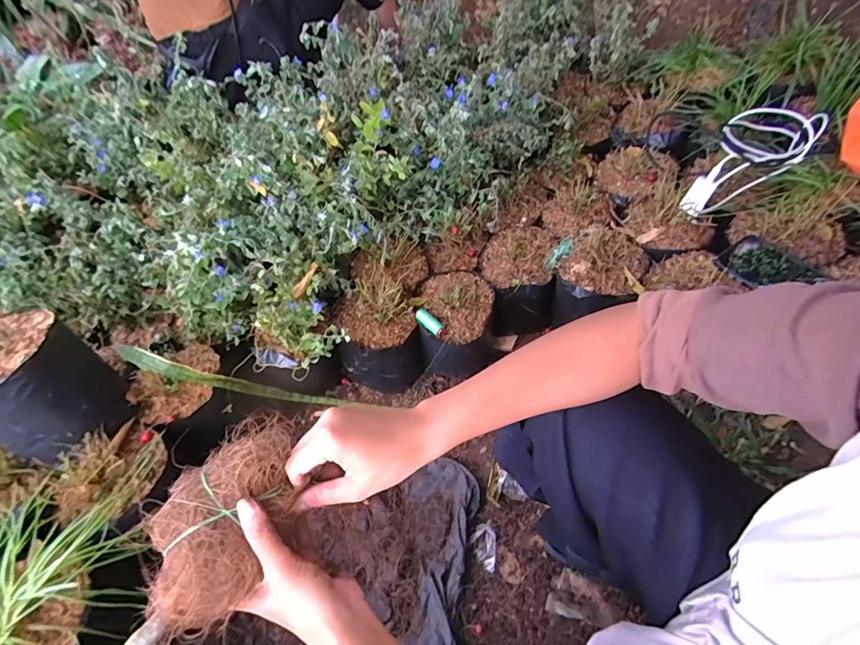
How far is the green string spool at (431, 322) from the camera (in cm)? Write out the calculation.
Endpoints: (416, 312), (441, 332)
Physical size ≈ 5.7 cm
Apparent size = √((441 - 416)² + (332 - 312)²) = 32 px
Focal length ≈ 430 px
Depth = focal length · physical size / apparent size = 430 · 5.7 / 32 = 76.6 cm
